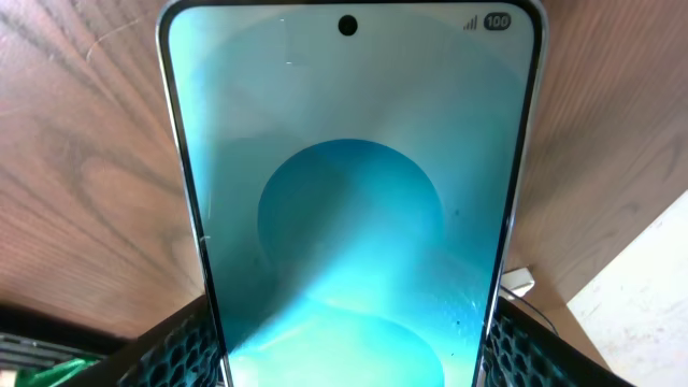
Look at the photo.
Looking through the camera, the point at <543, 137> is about 11 in away.
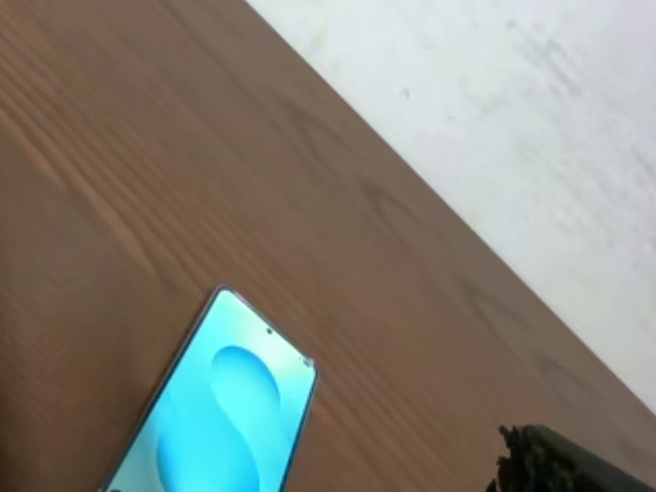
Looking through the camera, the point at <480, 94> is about 24 in away.
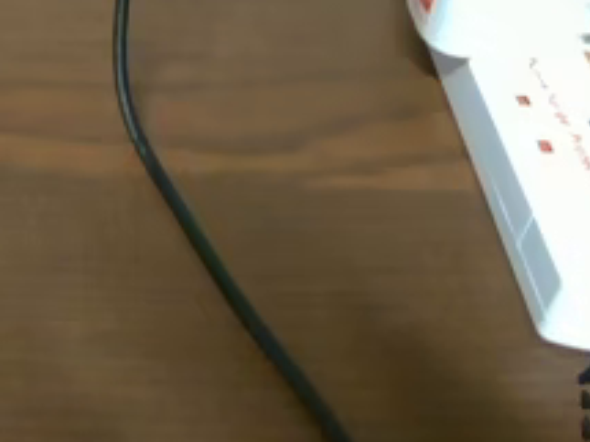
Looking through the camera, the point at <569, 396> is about 10 in away.
